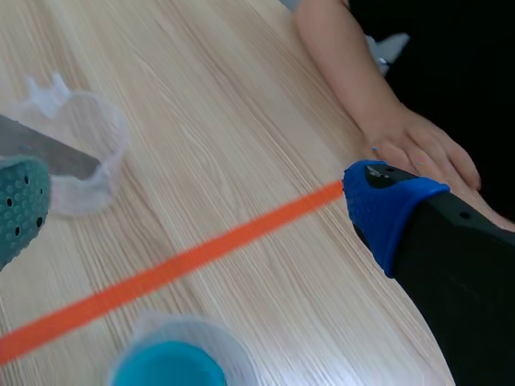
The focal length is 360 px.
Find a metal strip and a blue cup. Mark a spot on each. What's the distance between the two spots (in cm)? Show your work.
Metal strip: at (17, 139), depth ≈ 27.4 cm
Blue cup: at (171, 361), depth ≈ 26.3 cm
Difference across the image ≈ 20.3 cm
Depth difference = 27.4 - 26.3 = 1.1 cm
Total distance = √(difference across the image² + depth difference²) = √(20.3² + 1.1²) = 20.3 cm
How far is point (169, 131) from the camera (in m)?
0.43
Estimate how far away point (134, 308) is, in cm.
30.4
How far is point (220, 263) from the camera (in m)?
0.35
